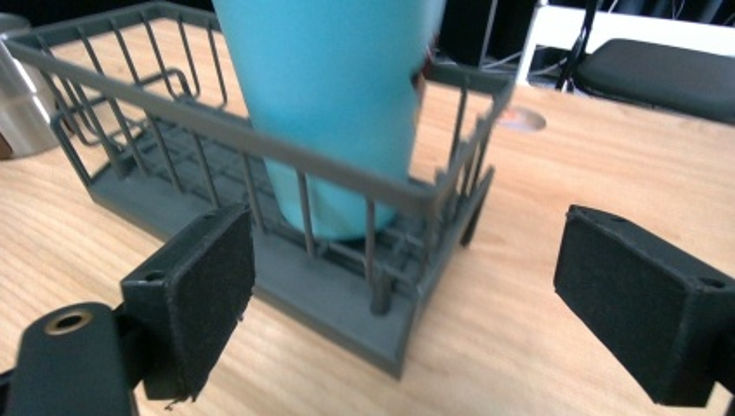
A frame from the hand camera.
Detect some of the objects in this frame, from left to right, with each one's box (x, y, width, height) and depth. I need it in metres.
gray dish rack: [7, 2, 506, 374], 0.470 m
blue cup: [213, 0, 231, 239], 0.109 m
black chair: [556, 0, 179, 125], 0.865 m

